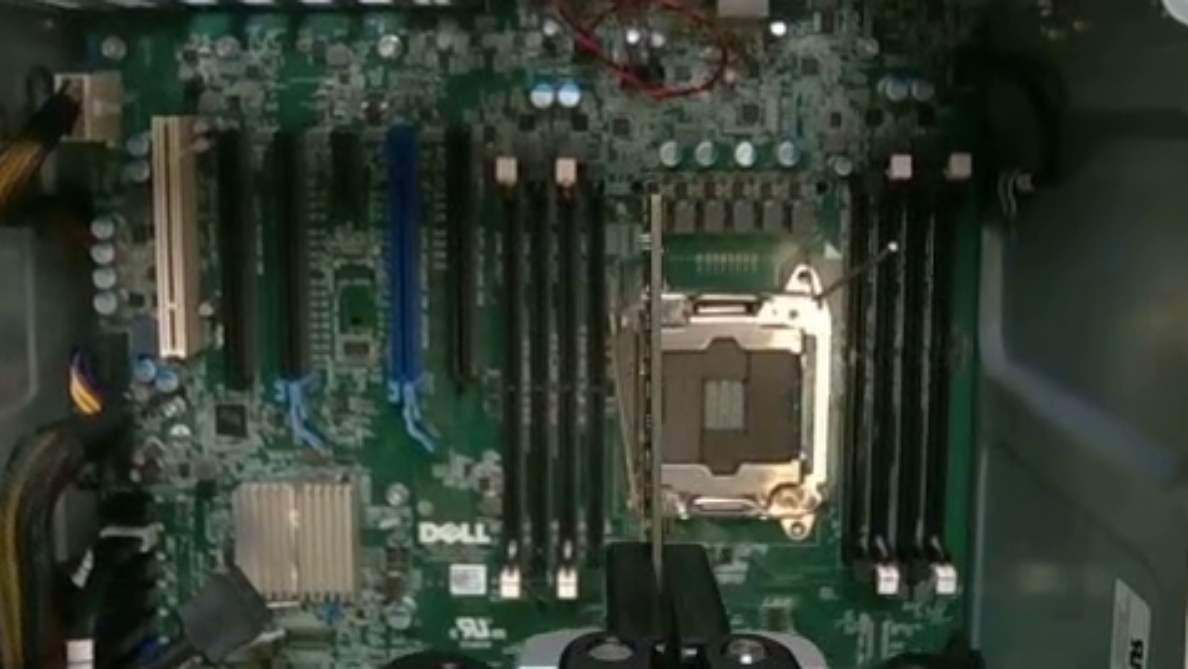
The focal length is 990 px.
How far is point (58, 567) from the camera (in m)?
0.35
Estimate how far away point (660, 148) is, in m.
0.35
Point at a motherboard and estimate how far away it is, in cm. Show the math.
Location: (383, 225)
Edge pixels: (134, 389), (971, 288)
Size in pixels = sqrt((971 - 134)**2 + (389 - 288)**2) = 843 px
Real size ~ 30.8 cm
Distance = focal length * real size / size in pixels = 990 * 30.8 / 843 = 36.2 cm
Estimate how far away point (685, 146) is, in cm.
35.5
